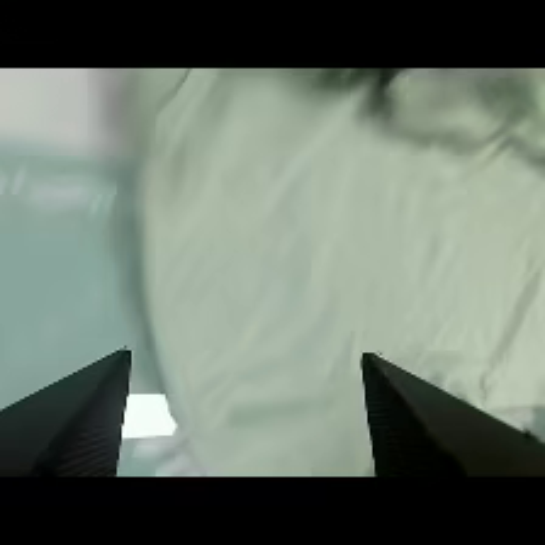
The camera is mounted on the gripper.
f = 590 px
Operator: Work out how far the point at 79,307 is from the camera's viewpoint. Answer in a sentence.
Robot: The distance between the camera and the point at 79,307 comes out to 0.24 meters.
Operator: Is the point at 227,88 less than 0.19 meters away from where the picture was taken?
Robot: no
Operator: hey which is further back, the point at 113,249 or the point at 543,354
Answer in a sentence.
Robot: In terms of distance to the camera, between the point at 113,249 and the point at 543,354 the larger belongs to the point at 543,354.
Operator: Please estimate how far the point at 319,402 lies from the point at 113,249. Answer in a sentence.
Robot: The distance from the point at 319,402 to the point at 113,249 is 0.17 meters.
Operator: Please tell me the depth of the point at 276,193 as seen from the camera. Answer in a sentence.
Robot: By my estimate, the point at 276,193 is 0.28 meters from the camera.
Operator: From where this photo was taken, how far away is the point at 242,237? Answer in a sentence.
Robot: Seen from the camera, the point at 242,237 lies at a depth of 0.28 meters.
